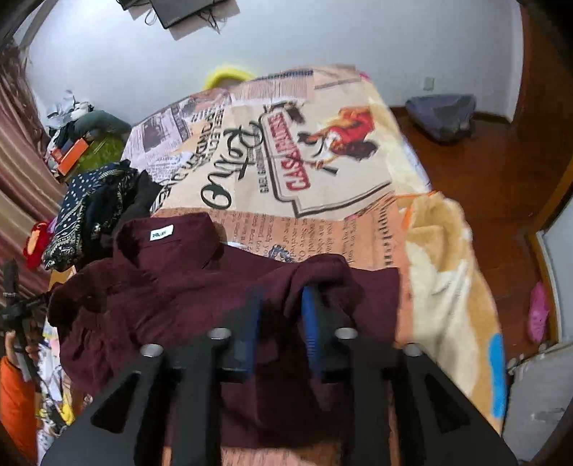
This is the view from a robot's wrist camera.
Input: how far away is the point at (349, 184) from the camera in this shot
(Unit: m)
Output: Measured from the camera, the point at (349, 184) is 0.339 meters away.
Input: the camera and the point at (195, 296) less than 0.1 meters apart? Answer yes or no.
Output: No.
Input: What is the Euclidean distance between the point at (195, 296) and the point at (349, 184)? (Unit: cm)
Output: The segment joining the point at (195, 296) and the point at (349, 184) has a length of 27.4 centimeters.
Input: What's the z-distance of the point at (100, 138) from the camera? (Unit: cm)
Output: The distance between the lens and the point at (100, 138) is 112.7 centimeters.
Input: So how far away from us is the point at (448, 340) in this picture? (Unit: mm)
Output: Seen from the camera, the point at (448, 340) lies at a depth of 154 millimeters.
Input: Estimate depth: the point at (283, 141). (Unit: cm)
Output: In camera coordinates, the point at (283, 141) has a depth of 43.4 centimeters.
